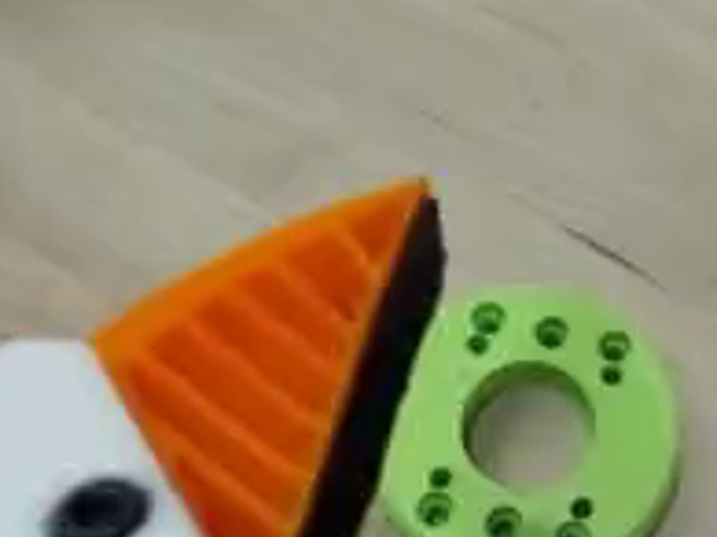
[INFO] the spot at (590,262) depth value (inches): 16.7
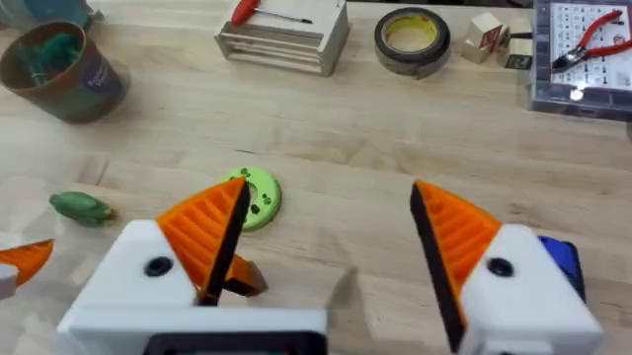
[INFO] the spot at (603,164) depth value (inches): 17.3
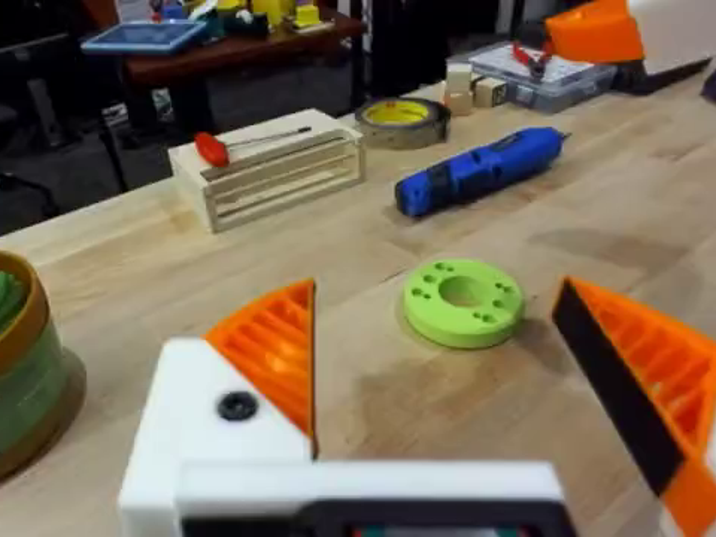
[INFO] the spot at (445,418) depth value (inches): 13.9
